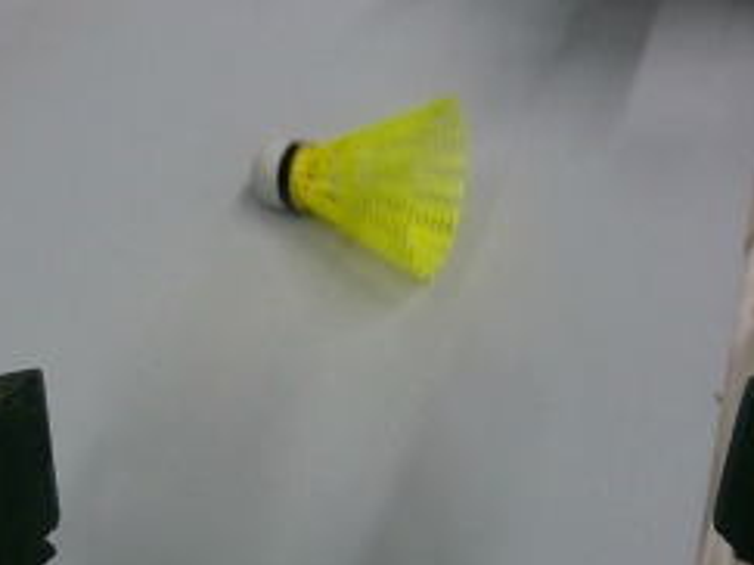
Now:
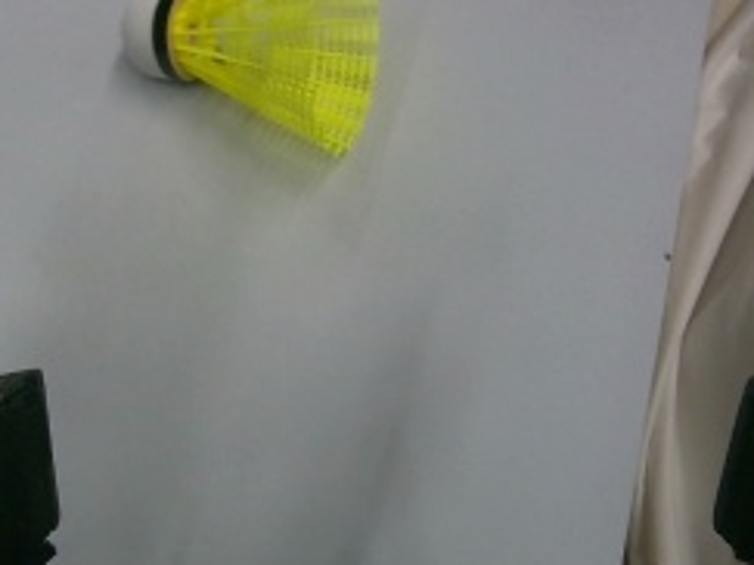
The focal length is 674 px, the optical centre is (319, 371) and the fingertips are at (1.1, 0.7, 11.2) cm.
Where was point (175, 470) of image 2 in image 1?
[240, 529]
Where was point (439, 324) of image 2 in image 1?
[497, 432]
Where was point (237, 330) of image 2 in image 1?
[312, 415]
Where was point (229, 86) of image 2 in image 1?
[336, 215]
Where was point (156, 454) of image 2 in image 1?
[224, 512]
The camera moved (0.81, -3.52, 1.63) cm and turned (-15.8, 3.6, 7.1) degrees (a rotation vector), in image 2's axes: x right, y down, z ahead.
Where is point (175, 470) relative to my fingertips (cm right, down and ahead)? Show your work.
In image 1: (240, 529)
Lens distortion: small
Without the rotation = (240, 529) rotated by (15.8, -3.6, -7.1) degrees = (208, 352)
Parallax in y = 352 - 470 = -118 px
Pixels from centre = 352 - 371 = -19 px
Depth = (focal length * move down - pixels from centre * move ahead) / parallax = (674 * (-3.52) - (-19) * 1.63) / (-118) = (-2372.48 - (-30.97)) / (-118) = -2341.51 / (-118) = 19.8 cm
Right of the camera = (x - centre x) * depth / focal length = (175 - 319) * 19.8 / 674 = -4.2 cm
Down from the camera = (y - centre y) * depth / focal length = (470 - 371) * 19.8 / 674 = 2.9 cm
From the fingertips = (right, down, depth) - fingertips = (-4.2, 2.9, 19.8) - (1.1, 0.7, 11.2) = (-5.3, 2.2, 8.6) cm
If I closed now, would that point be between the fingertips? no
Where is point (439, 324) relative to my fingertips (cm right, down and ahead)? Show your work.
In image 1: (497, 432)
Lens distortion: small
Without the rotation = (497, 432) rotated by (15.8, -3.6, -7.1) degrees = (449, 225)
Parallax in y = 225 - 324 = -99 px
Pixels from centre = 225 - 371 = -146 px
Depth = (focal length * move down - pixels from centre * move ahead) / parallax = (674 * (-3.52) - (-146) * 1.63) / (-99) = (-2372.48 - (-237.98)) / (-99) = -2134.5 / (-99) = 21.6 cm
Right of the camera = (x - centre x) * depth / focal length = (439 - 319) * 21.6 / 674 = 3.8 cm
Down from the camera = (y - centre y) * depth / focal length = (324 - 371) * 21.6 / 674 = -1.5 cm
From the fingertips = (right, down, depth) - fingertips = (3.8, -1.5, 21.6) - (1.1, 0.7, 11.2) = (2.7, -2.2, 10.4) cm
If I closed now, would that point be between the fingertips? no
